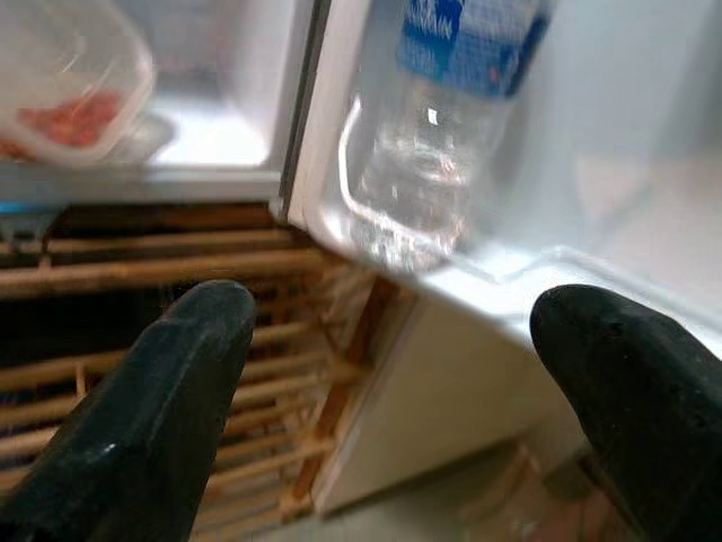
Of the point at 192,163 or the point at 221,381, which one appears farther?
the point at 192,163

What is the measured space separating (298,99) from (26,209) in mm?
207

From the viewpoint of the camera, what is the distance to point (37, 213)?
1.018 ft

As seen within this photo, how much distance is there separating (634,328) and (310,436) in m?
0.697

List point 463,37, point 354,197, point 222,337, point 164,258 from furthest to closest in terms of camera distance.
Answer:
point 164,258
point 354,197
point 463,37
point 222,337

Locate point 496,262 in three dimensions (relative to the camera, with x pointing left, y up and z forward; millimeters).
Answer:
(-77, 2, 260)

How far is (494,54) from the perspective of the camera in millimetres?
181

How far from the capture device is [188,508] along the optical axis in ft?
0.228

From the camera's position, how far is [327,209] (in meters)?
0.261

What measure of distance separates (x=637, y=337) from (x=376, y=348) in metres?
0.495

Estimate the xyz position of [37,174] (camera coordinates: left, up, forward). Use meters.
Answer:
(0.220, 0.062, 0.303)

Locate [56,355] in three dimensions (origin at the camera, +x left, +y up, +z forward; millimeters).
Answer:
(286, -83, 419)

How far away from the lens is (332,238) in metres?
0.269

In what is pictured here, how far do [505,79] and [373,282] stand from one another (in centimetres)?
33.3

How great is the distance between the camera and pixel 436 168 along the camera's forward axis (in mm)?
228

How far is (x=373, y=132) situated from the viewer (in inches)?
9.25

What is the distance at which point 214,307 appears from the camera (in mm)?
81

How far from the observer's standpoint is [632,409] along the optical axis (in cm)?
7.1

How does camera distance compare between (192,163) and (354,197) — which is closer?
(354,197)

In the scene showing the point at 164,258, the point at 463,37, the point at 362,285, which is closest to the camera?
the point at 463,37

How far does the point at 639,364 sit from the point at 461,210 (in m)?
0.176

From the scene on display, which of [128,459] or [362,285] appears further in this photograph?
[362,285]

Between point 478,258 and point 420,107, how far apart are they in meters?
0.092
